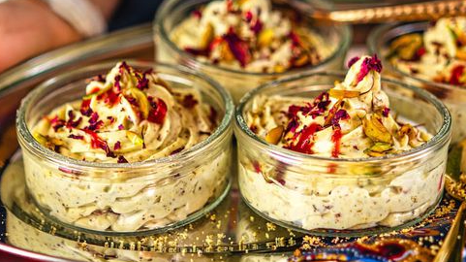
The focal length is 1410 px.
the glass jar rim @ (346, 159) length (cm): 9.0
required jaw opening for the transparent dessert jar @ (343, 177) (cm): 8.6
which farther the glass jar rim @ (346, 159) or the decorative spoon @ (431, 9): decorative spoon
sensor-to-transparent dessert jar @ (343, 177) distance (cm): 57.8
